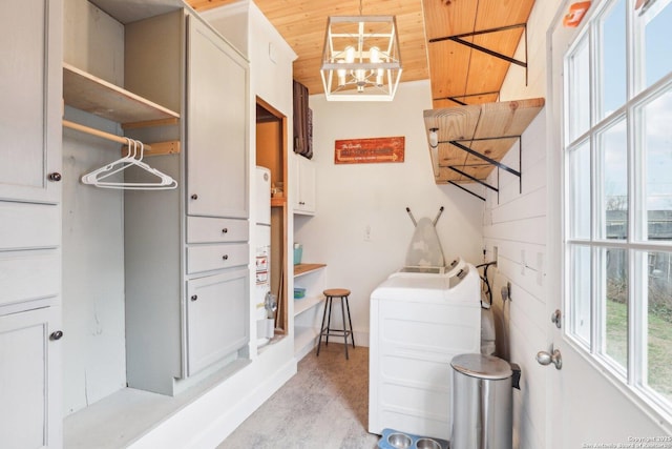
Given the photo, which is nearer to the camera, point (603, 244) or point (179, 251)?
point (603, 244)

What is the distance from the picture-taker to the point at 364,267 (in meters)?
3.84

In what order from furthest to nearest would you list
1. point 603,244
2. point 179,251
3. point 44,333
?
point 179,251 > point 44,333 > point 603,244

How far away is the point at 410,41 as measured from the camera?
293 cm

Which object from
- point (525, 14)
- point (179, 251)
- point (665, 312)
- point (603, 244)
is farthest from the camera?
point (179, 251)

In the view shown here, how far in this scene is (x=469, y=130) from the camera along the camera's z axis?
152cm

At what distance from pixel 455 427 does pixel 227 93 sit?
2.27 meters

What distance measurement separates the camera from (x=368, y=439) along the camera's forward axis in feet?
6.70

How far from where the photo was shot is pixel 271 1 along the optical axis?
7.99 ft

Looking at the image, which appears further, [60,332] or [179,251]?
[179,251]

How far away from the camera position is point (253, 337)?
7.68 feet

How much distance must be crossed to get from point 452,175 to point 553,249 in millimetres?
1873

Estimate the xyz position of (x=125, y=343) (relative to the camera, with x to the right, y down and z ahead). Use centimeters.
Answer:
(-115, 65, 183)

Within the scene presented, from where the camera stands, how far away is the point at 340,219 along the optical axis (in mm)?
3936

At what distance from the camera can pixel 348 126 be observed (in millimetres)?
3922

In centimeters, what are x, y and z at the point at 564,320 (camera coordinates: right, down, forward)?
(70, 29, 103)

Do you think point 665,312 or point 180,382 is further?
point 180,382

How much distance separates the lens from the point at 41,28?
110cm

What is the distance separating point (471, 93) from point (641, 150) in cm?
161

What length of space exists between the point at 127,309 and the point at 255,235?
2.97 feet

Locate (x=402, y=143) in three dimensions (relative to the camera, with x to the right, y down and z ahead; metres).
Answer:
(0.74, -0.90, 3.73)

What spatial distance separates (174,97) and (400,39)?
2023 mm

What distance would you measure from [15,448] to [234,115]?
1.83m
